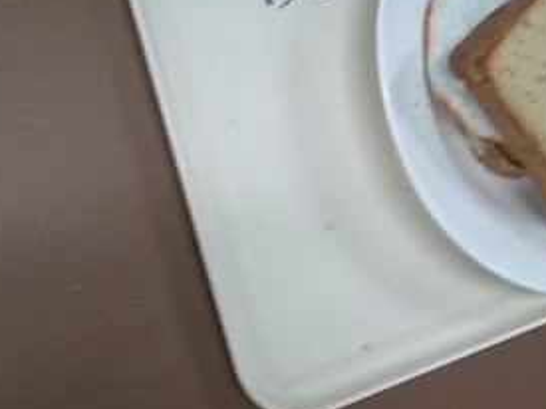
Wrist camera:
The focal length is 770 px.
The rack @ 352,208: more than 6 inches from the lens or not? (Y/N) I'd need a view that shows the rack, and this one doesn't.
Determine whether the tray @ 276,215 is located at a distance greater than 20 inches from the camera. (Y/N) N
